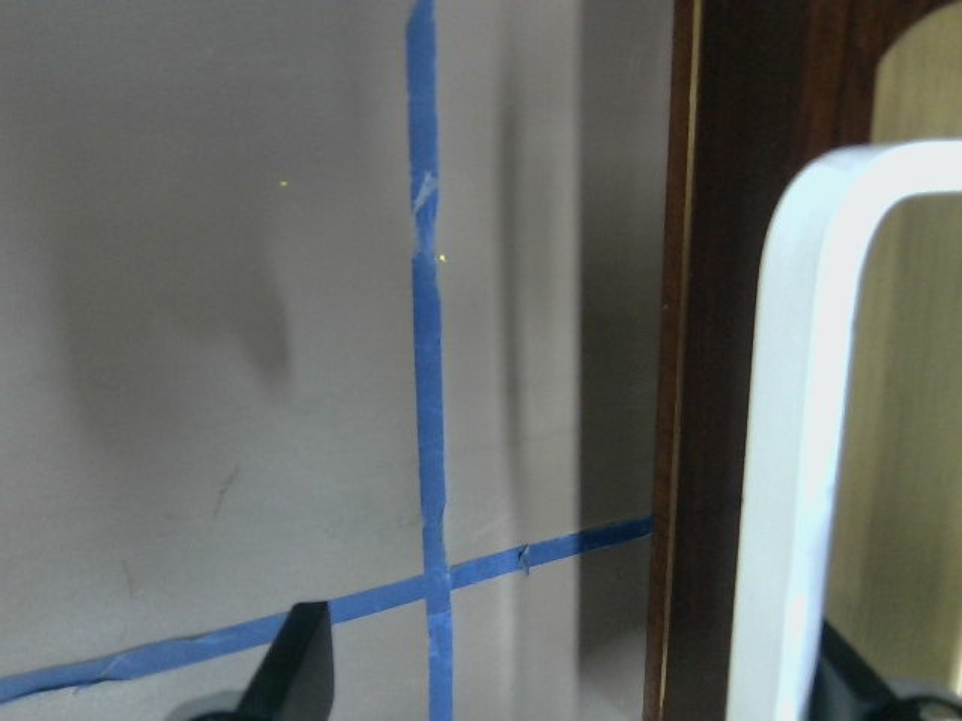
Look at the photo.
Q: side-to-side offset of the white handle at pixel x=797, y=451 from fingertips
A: 48 millimetres to the right
